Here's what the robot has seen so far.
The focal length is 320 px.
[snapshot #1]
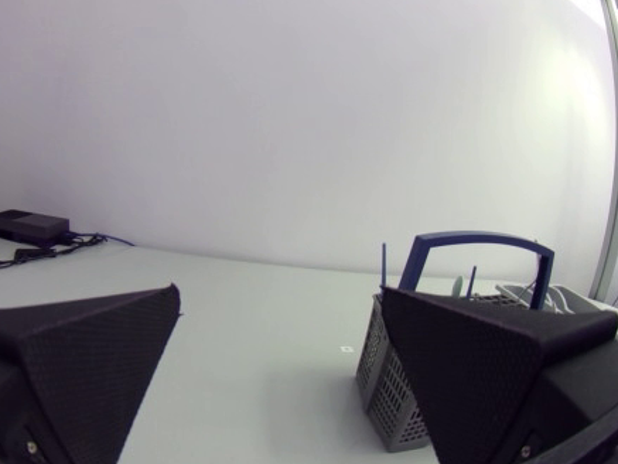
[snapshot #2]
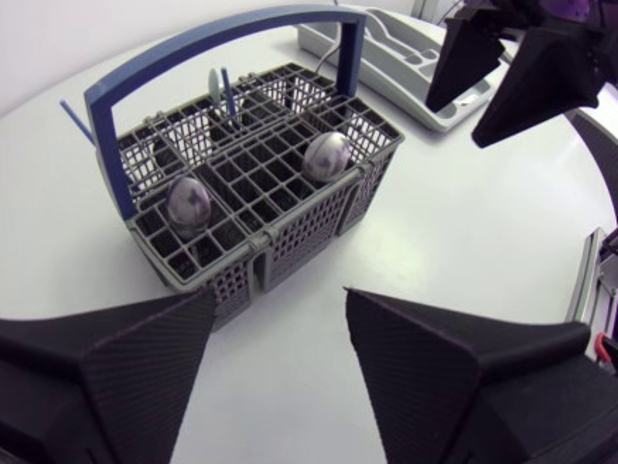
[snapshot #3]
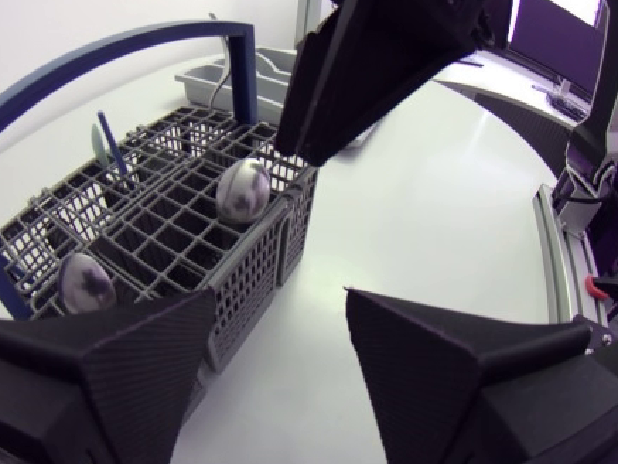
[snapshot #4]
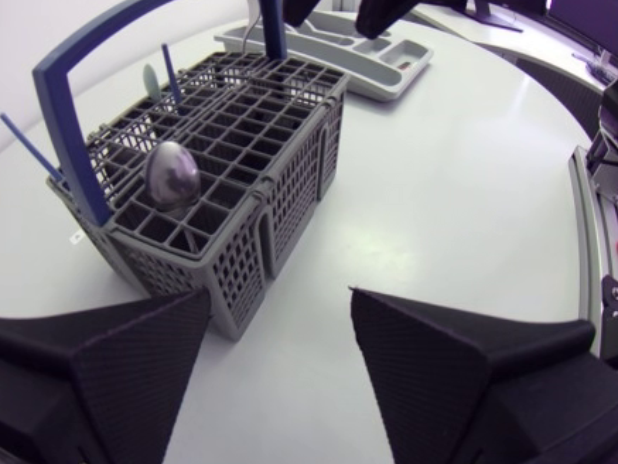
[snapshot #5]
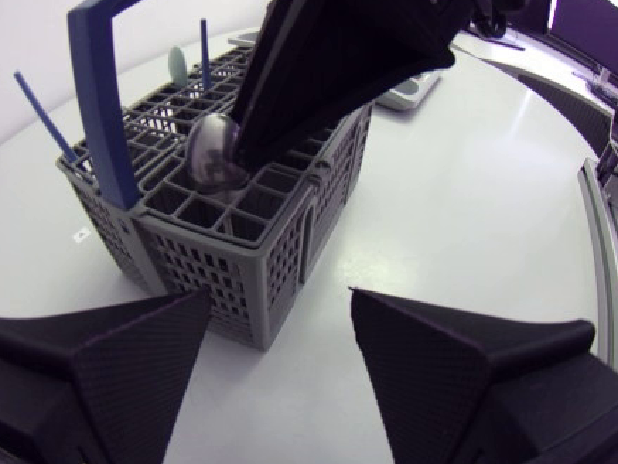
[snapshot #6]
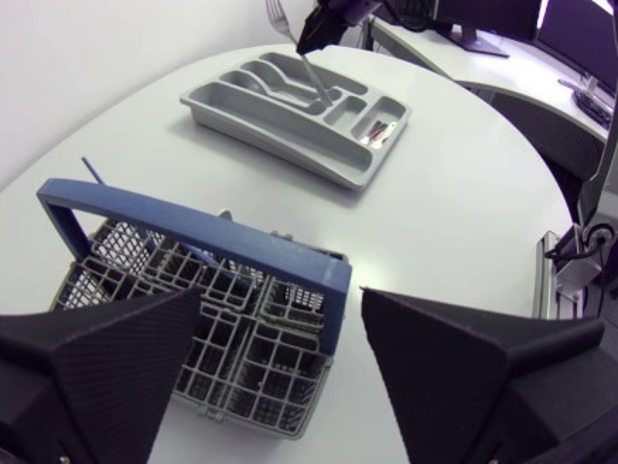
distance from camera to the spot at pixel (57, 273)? 332 millimeters
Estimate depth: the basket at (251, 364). 201 millimeters
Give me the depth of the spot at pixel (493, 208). 487 millimeters
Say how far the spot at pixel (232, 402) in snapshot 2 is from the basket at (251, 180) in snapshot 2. 183 millimeters
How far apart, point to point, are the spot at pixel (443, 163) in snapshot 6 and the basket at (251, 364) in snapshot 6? 492 millimeters
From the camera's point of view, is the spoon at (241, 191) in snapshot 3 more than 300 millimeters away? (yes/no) No
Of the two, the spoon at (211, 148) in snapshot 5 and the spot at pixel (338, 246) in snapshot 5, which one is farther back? The spot at pixel (338, 246) in snapshot 5
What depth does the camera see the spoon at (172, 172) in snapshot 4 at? 142 millimeters
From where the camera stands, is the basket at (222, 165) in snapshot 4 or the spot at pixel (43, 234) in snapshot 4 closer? The basket at (222, 165) in snapshot 4
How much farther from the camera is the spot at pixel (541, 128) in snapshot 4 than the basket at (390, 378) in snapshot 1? 171 millimeters
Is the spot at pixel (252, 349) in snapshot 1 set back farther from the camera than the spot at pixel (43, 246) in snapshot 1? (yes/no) No
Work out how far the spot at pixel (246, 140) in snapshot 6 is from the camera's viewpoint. 506 millimeters
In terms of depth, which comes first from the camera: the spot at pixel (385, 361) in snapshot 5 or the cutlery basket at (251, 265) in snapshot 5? The spot at pixel (385, 361) in snapshot 5
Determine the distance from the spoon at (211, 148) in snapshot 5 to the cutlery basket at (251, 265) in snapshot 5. 50 millimeters
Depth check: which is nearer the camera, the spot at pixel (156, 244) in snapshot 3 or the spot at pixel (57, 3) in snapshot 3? The spot at pixel (156, 244) in snapshot 3
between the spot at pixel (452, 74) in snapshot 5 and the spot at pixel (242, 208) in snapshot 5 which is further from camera The spot at pixel (452, 74) in snapshot 5
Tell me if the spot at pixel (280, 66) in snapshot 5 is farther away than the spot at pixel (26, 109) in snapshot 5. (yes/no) No
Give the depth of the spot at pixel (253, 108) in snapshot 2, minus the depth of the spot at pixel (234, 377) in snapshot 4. 37 millimeters
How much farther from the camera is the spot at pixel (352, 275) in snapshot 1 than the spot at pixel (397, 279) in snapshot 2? 484 millimeters
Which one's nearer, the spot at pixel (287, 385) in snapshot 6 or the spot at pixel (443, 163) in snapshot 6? The spot at pixel (287, 385) in snapshot 6
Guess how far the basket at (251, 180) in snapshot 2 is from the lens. 209 millimeters
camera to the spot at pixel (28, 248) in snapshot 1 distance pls 528 millimeters
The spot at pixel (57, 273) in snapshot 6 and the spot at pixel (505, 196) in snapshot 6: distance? 733 millimeters
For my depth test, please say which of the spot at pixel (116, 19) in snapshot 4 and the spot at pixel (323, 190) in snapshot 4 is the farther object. The spot at pixel (323, 190) in snapshot 4
